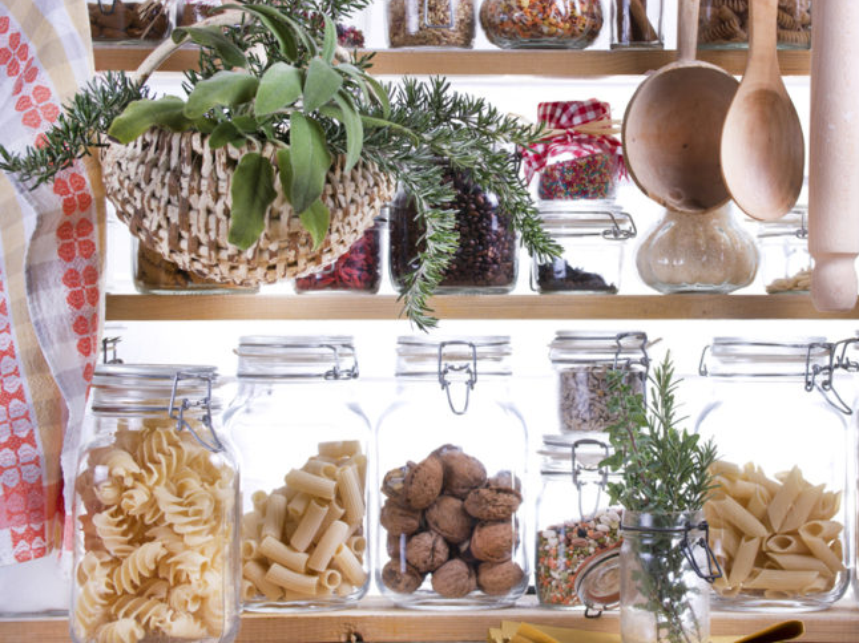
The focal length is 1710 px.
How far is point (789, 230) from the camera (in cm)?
135.5
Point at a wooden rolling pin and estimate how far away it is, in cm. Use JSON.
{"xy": [835, 117], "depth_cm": 119.8}
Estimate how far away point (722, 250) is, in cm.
129.5
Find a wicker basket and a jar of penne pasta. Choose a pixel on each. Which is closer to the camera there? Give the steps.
Wicker basket: at (201, 209), depth ~ 103.7 cm
Jar of penne pasta: at (299, 472), depth ~ 127.2 cm
Depths: 103.7 < 127.2
Closer: wicker basket
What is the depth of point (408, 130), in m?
1.112
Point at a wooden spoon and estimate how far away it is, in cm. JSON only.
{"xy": [761, 84], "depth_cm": 124.1}
